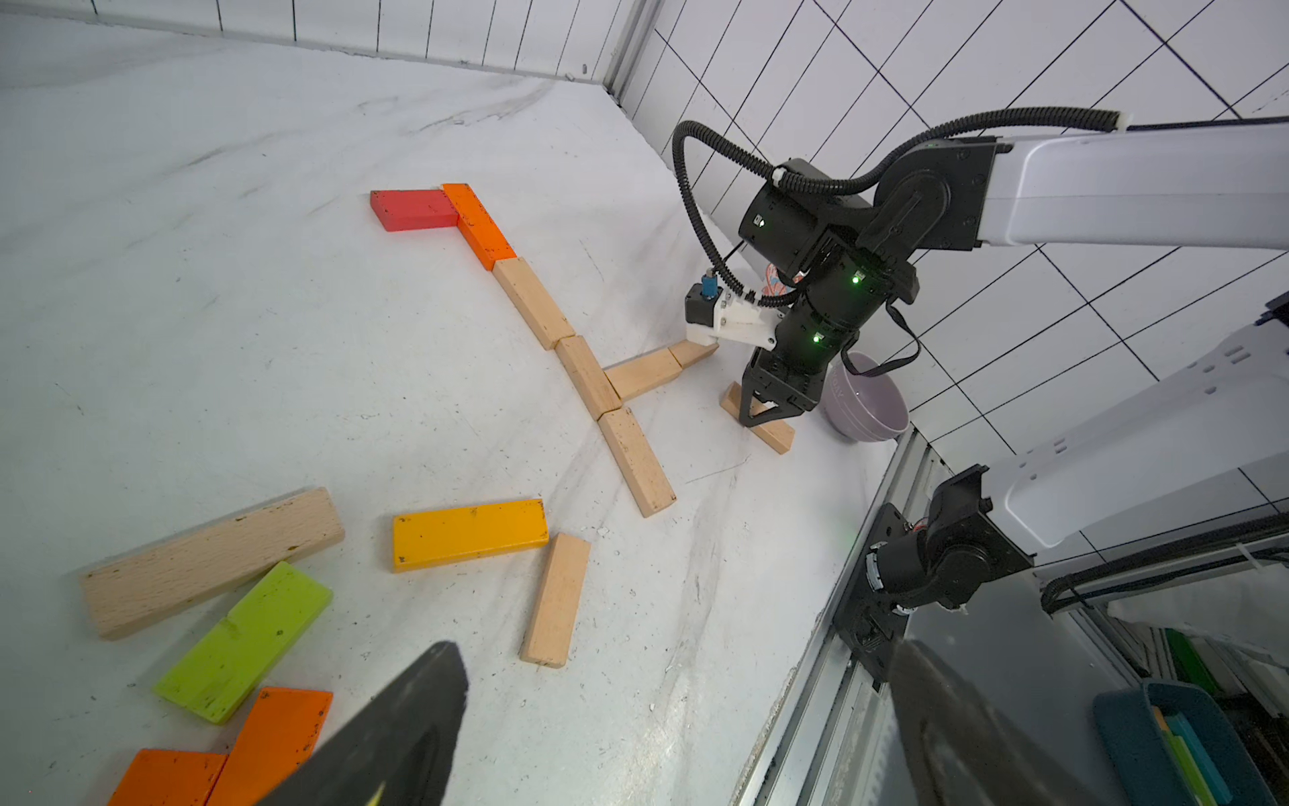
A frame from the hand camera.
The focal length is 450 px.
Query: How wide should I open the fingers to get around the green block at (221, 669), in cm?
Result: The width of the green block at (221, 669) is 3.1 centimetres.
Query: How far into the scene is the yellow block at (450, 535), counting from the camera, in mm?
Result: The yellow block at (450, 535) has a depth from the camera of 276 millimetres.
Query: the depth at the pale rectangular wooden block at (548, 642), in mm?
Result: In camera coordinates, the pale rectangular wooden block at (548, 642) has a depth of 276 millimetres.
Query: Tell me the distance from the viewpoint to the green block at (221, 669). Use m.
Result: The green block at (221, 669) is at a depth of 0.203 metres.
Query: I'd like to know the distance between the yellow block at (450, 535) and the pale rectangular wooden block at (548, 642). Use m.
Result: The yellow block at (450, 535) and the pale rectangular wooden block at (548, 642) are 0.085 metres apart.
